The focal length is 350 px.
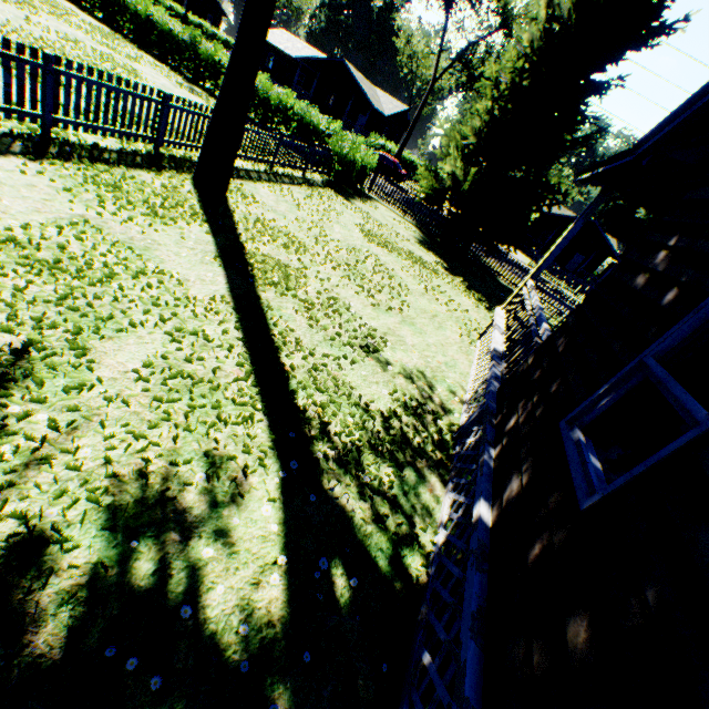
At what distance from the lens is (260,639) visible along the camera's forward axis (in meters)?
2.57

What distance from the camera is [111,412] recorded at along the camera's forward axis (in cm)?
331

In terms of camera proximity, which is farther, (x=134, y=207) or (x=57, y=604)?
(x=134, y=207)

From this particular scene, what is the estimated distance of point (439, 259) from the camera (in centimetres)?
1596

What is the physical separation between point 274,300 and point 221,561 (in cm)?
433

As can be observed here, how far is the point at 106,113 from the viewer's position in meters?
7.46

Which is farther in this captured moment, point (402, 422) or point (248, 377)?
point (402, 422)

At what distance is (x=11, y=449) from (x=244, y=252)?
17.2 feet

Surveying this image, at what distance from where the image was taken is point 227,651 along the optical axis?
2.43 m

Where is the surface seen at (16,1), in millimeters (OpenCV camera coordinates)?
(-13515, -14090, 14156)

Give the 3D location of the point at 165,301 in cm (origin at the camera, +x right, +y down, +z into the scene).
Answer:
(-255, -71, 479)

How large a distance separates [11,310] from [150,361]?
4.44ft

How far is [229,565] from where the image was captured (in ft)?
9.28

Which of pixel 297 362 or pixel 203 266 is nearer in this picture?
pixel 297 362

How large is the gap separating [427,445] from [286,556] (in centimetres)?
275

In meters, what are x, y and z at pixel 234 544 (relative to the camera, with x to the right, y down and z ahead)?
(-1.00, 1.59, 2.96)

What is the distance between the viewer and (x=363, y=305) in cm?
802

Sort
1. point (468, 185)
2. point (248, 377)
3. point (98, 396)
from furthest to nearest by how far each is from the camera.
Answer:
point (468, 185) → point (248, 377) → point (98, 396)

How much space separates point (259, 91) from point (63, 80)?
12.1m

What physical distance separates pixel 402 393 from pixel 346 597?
3356 millimetres

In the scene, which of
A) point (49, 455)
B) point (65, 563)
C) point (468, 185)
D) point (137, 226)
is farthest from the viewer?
point (468, 185)

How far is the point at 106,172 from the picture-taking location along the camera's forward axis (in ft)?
22.4

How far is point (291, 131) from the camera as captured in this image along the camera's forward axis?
1986 cm
